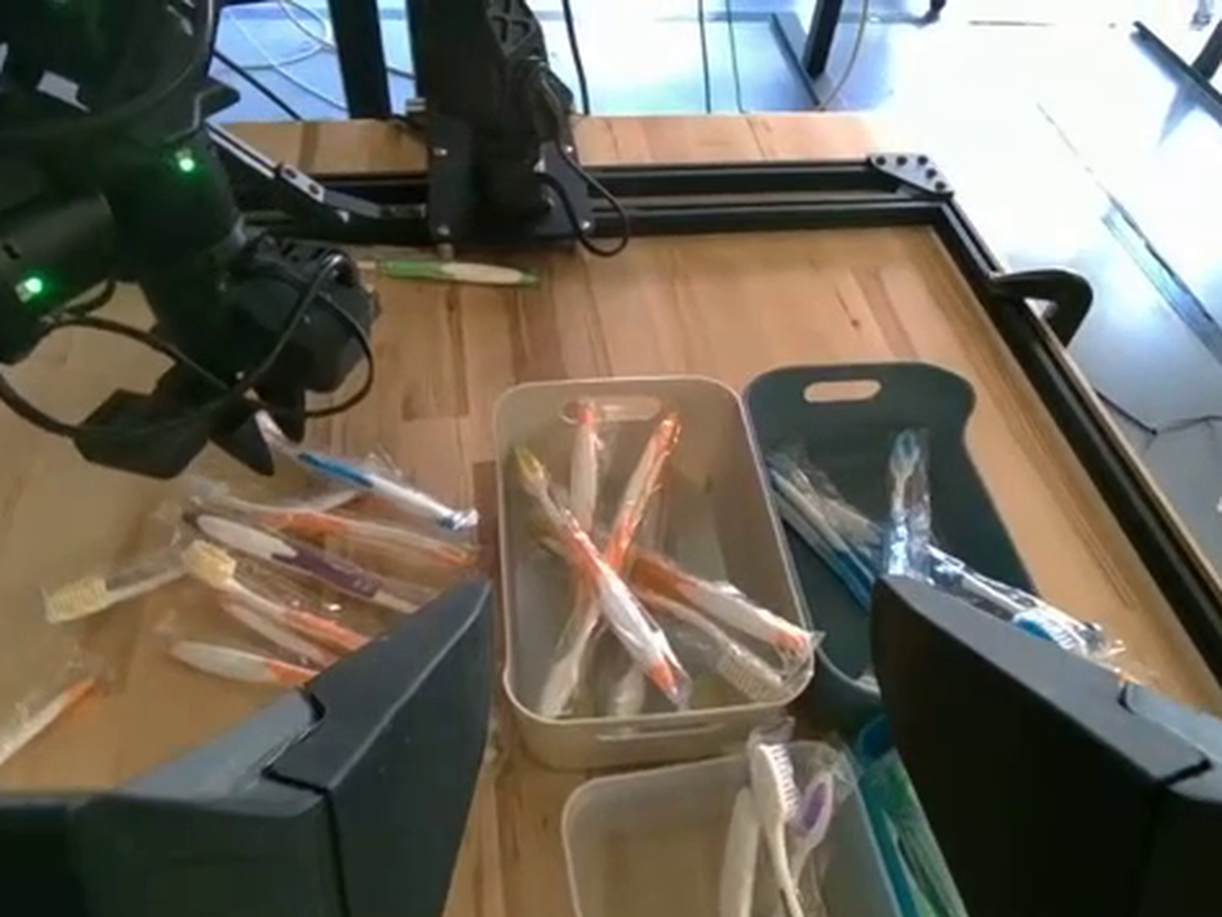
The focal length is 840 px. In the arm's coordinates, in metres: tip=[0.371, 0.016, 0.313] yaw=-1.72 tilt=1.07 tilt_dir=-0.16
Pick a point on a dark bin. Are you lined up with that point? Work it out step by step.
Dark bin: pixel (910, 517)
Spot straight below the gripper: below the picture
Offset right in the picture: about 0.154 m
Offset up in the picture: about 0.218 m
Picture right, in the arm's axes = (cos(yaw), sin(yaw)) = (cos(-1.72), sin(-1.72)) = (-0.149, -0.989)
Picture up, in the arm's axes = (-sin(yaw), cos(yaw)) = (0.989, -0.149)
Move = offset right * picture right + offset up * picture up = 0.154 * (-0.149, -0.989) + 0.218 * (0.989, -0.149) = (0.193, -0.185) m
Target = tip + move = (0.371, 0.016) + (0.193, -0.185) = (0.564, -0.169) m
Length of the move = sqrt(0.193^2 + (-0.185)^2) = 0.267 m
Lined up (within 0.02 m)? 0.267 >= 0.02, so no
